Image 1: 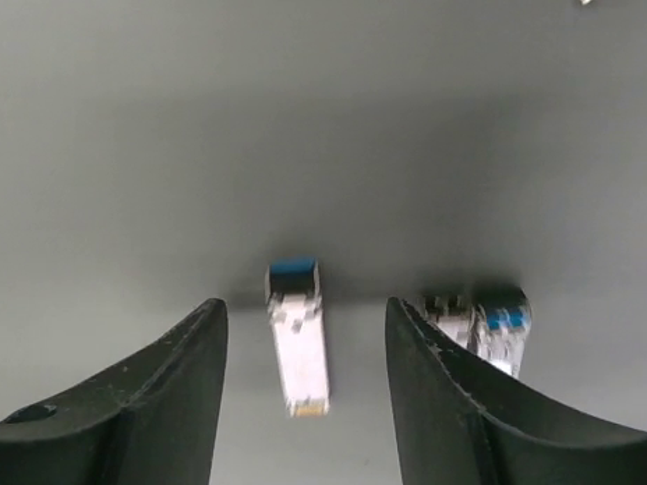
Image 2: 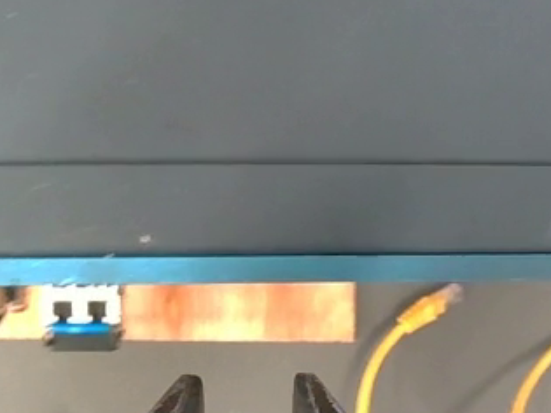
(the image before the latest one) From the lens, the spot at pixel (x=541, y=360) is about 6.8 inches away.
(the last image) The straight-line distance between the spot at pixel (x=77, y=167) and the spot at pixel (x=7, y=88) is 0.7 inches.
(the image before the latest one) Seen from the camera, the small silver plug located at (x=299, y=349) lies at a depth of 6.3 inches.
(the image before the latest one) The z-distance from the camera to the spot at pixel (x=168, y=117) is 4.8 inches.
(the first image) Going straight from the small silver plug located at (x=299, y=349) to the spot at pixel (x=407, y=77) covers 3.3 inches.
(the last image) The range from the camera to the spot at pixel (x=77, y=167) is 4.6 inches.
